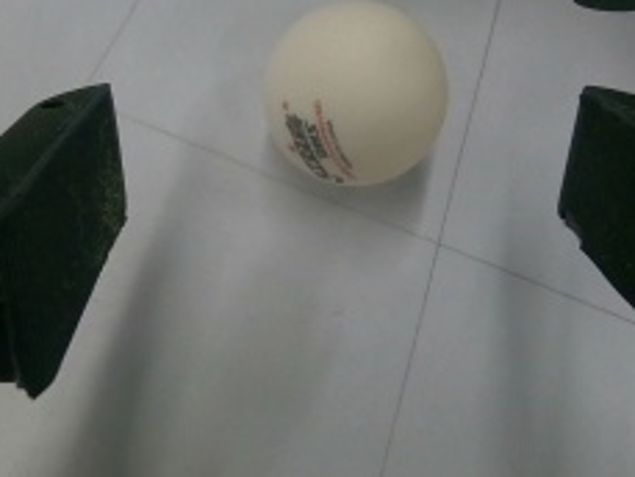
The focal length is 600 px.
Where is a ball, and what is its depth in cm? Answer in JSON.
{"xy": [356, 92], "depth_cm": 11.5}
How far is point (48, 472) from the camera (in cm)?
11.0
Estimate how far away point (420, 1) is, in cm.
17.6
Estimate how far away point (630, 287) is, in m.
0.09
